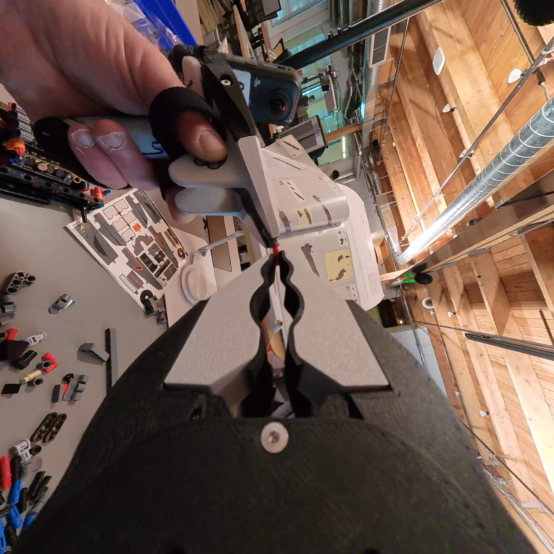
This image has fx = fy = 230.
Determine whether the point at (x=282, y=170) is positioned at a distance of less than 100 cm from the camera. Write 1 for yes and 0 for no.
1
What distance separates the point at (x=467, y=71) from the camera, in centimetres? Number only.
311.5
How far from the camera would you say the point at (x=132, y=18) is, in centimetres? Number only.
40.9
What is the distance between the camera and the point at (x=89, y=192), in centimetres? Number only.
30.5
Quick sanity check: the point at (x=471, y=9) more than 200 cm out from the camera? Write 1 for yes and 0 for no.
1
